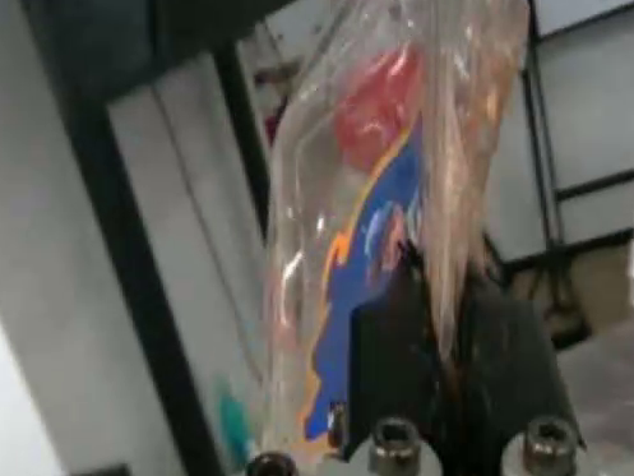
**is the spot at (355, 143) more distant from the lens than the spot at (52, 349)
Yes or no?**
no

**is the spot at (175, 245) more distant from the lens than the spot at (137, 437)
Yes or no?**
yes

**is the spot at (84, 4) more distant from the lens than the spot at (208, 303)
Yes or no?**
no

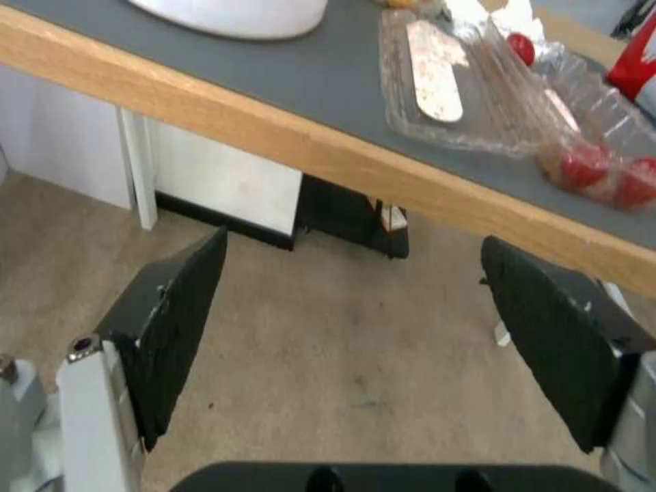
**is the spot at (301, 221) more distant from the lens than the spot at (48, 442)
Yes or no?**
yes

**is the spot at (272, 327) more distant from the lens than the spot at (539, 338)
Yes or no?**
yes

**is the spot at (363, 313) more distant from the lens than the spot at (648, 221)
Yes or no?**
yes

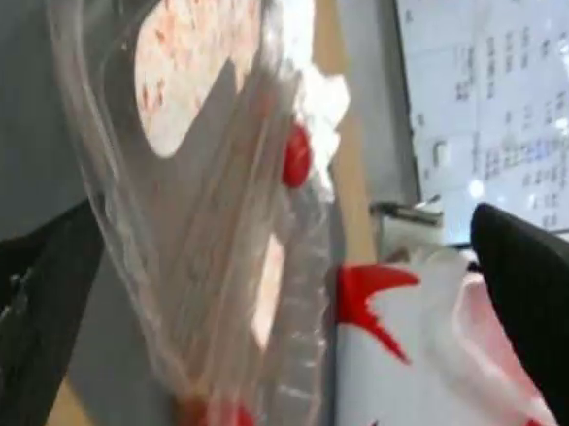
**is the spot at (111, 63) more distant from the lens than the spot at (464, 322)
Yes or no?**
no

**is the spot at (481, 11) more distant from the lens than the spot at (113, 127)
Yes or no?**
yes

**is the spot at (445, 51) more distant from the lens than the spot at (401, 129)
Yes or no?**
no

